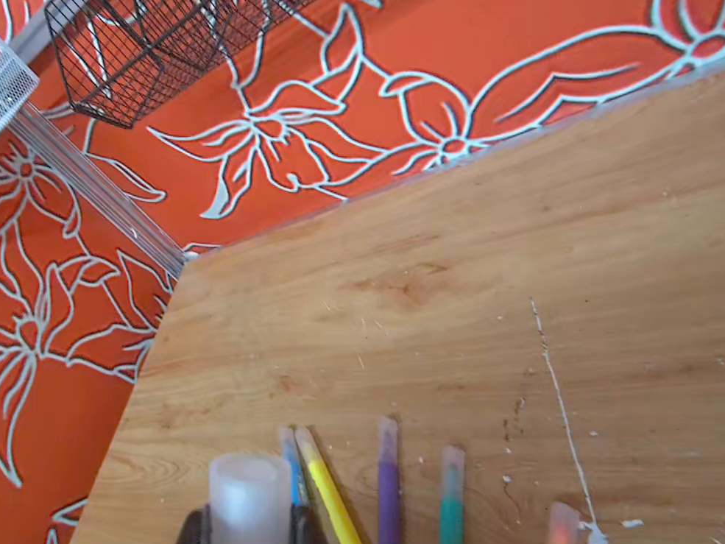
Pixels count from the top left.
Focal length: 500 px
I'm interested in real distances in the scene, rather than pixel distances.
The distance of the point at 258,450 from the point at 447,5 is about forty-six centimetres.
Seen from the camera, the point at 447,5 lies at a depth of fifty-one centimetres.
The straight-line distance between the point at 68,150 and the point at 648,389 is seventy-four centimetres.
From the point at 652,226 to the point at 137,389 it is sixty-two centimetres.
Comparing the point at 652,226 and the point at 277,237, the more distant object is the point at 277,237.
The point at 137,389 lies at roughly sixty-seven centimetres from the camera.
